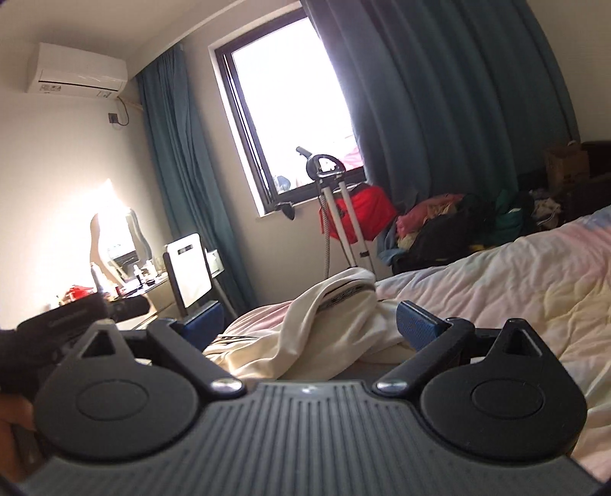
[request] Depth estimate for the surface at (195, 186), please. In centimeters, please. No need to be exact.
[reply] 196 cm
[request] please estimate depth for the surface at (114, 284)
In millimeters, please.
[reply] 1363 mm
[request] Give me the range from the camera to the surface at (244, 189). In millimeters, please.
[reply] 1981 mm
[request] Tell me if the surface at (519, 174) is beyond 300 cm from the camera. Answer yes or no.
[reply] no
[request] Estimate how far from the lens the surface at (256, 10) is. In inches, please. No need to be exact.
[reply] 63 in
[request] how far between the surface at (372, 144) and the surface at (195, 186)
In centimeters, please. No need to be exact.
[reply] 128 cm
